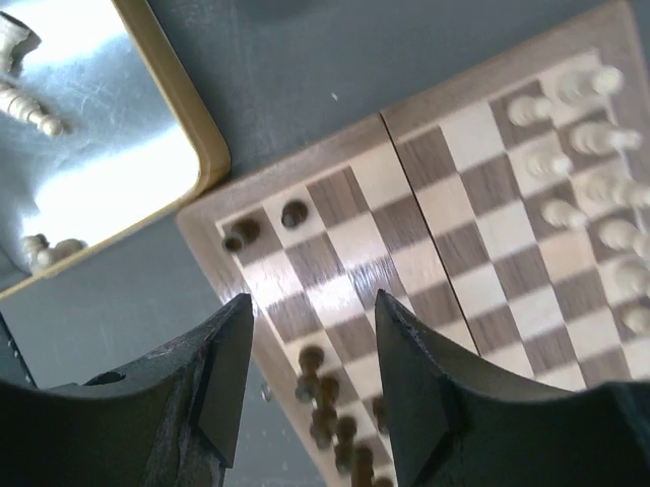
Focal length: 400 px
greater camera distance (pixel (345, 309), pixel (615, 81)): Pixel (345, 309).
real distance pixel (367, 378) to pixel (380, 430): 3.9 cm.
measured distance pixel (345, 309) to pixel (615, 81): 19.1 cm.
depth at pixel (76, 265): 29.0 cm.
